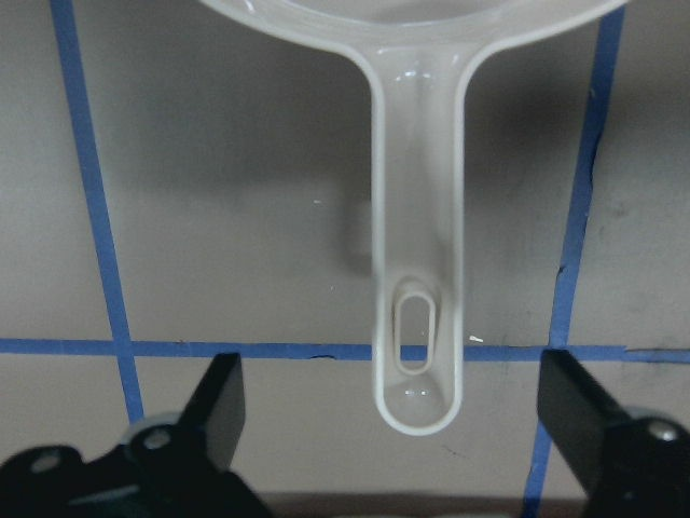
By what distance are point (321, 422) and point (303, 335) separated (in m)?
0.058

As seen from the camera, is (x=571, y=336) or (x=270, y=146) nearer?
(x=270, y=146)

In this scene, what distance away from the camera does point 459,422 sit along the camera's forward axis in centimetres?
29.1

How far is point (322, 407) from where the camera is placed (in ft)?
0.945

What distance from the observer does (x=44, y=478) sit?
92 millimetres

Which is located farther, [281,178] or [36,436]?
[36,436]

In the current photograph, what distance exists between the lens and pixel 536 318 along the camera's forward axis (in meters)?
0.267

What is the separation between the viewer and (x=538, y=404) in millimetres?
146

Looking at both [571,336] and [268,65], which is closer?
[268,65]

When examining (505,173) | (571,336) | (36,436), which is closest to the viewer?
(505,173)

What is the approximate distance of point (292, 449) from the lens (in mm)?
298

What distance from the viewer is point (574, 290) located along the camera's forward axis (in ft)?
0.858

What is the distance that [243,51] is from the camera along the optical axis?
22.2cm

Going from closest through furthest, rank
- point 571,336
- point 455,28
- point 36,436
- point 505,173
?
point 455,28 → point 505,173 → point 571,336 → point 36,436

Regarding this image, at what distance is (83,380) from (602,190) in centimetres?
29.3

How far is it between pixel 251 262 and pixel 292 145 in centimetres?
6.4

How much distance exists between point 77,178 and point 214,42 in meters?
0.094

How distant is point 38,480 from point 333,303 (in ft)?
0.593

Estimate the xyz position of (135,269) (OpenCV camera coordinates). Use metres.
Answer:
(-0.112, 0.007, 0.259)

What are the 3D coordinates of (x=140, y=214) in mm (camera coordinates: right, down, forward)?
(-105, -21, 249)

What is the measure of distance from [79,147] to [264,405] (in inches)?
6.51

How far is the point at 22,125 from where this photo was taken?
0.770 ft

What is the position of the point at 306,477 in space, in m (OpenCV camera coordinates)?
(-0.028, 0.134, 0.306)
